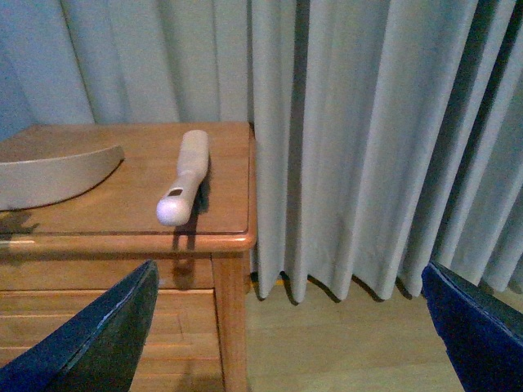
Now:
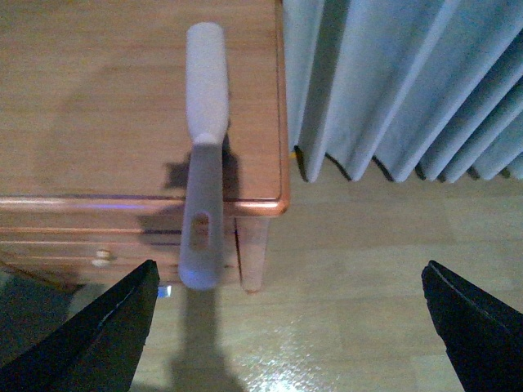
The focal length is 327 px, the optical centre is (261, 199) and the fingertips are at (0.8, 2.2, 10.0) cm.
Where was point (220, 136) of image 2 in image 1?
[197, 173]
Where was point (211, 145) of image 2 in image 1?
[190, 174]
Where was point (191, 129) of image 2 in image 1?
[179, 170]
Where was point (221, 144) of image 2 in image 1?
[198, 177]
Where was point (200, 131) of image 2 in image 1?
[184, 169]
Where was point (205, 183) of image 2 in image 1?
[183, 184]
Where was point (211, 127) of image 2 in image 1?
[191, 168]
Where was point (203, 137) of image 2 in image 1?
[185, 171]
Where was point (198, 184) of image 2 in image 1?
[177, 184]
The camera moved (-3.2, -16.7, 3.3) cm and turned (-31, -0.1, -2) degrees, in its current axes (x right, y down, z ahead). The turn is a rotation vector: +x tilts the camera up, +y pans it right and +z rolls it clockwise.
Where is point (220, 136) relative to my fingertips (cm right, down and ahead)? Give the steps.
Same point in image 1: (197, 173)
Lens distortion: small
Corrected for the turn = (197, 173) rotated by (31, 0.1, 2) degrees = (188, -38)
Parallax in y = -38 - 136 = -174 px
Pixels from centre = -38 - 199 = -237 px
Depth = (focal length · move down - pixels from centre · move ahead) / parallax = (327 · (-16.7) - (-237) · 3.3) / (-174) = (-5460.9 - (-782.1)) / (-174) = -4678.8 / (-174) = 26.9 cm
Right of the camera = (x - centre x) · depth / focal length = (220 - 261) · 26.9 / 327 = -3.4 cm
Down from the camera = (y - centre y) · depth / focal length = (136 - 199) · 26.9 / 327 = -5.2 cm
Offset = (right, down, depth) - fingertips = (-3.4, -5.2, 26.9) - (0.8, 2.2, 10.0) = (-4.2, -7.4, 16.9) cm
Between the fingers? no
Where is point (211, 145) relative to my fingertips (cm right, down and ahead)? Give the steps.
Same point in image 1: (190, 174)
Lens distortion: small
Corrected for the turn = (190, 174) rotated by (31, 0.1, 2) degrees = (179, -36)
Parallax in y = -36 - 145 = -181 px
Pixels from centre = -36 - 199 = -235 px
Depth = (focal length · move down - pixels from centre · move ahead) / parallax = (327 · (-16.7) - (-235) · 3.3) / (-181) = (-5460.9 - (-775.5)) / (-181) = -4685.4 / (-181) = 25.9 cm
Right of the camera = (x - centre x) · depth / focal length = (211 - 261) · 25.9 / 327 = -4.0 cm
Down from the camera = (y - centre y) · depth / focal length = (145 - 199) · 25.9 / 327 = -4.3 cm
Offset = (right, down, depth) - fingertips = (-4.0, -4.3, 25.9) - (0.8, 2.2, 10.0) = (-4.8, -6.5, 15.9) cm
Between the fingers? no
